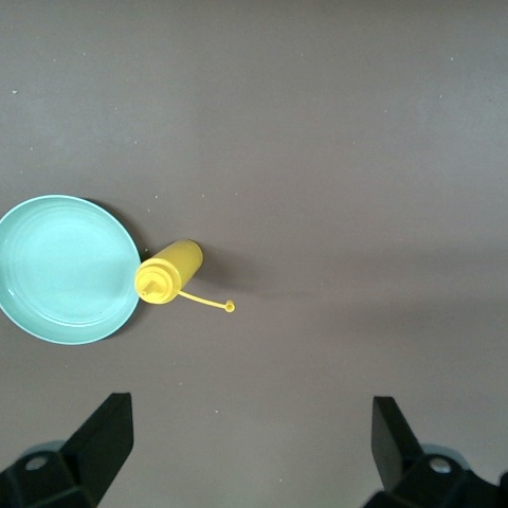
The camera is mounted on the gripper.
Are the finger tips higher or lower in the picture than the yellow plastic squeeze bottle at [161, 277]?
The finger tips are lower in the picture.

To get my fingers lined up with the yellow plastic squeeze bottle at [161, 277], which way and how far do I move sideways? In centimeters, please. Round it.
That's 11 centimeters to the left.

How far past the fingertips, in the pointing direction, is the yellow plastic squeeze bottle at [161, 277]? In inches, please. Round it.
10 inches in the pointing direction.

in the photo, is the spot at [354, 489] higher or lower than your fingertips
In the photo, the spot at [354, 489] appears lower than the fingertips.

